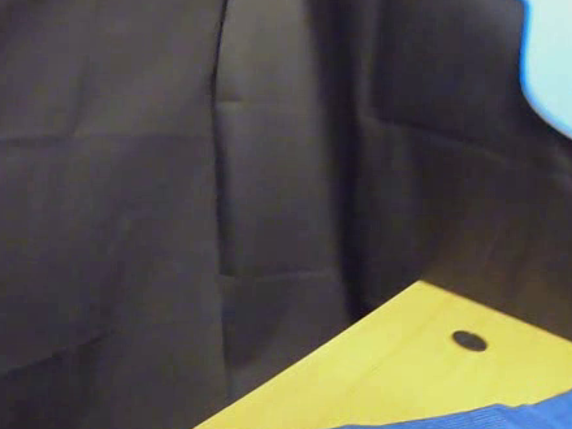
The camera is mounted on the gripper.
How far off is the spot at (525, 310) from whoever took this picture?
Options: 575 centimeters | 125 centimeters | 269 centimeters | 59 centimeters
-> 59 centimeters
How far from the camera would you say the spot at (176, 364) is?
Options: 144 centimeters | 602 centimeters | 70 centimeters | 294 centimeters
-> 70 centimeters
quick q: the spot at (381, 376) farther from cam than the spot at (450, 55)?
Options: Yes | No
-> No
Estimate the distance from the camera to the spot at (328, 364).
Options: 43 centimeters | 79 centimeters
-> 43 centimeters
